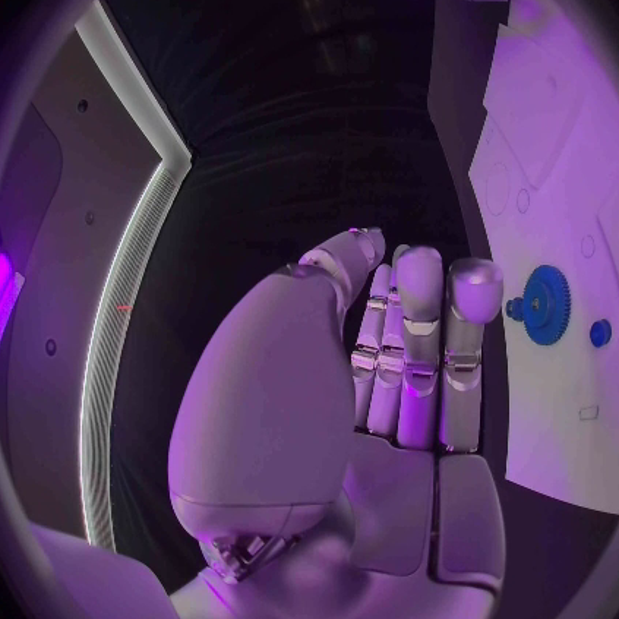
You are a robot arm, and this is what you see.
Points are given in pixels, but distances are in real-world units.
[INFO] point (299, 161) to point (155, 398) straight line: 1282 mm
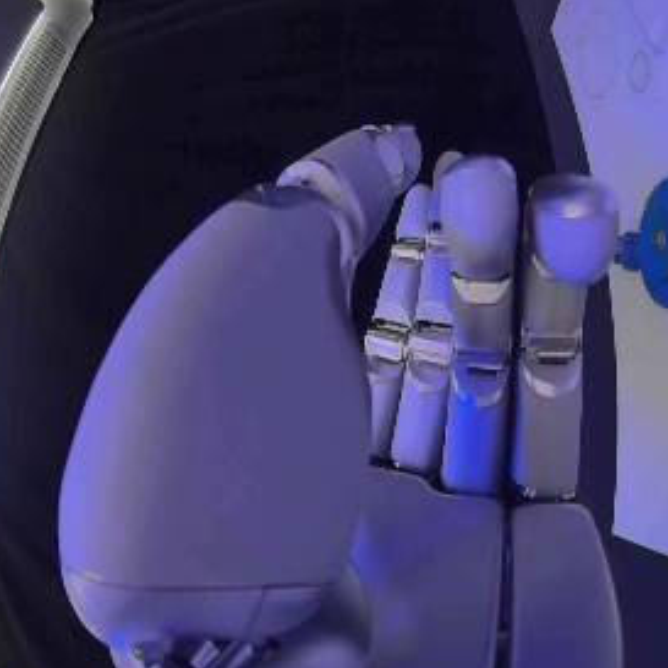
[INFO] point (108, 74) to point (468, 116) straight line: 1281 mm
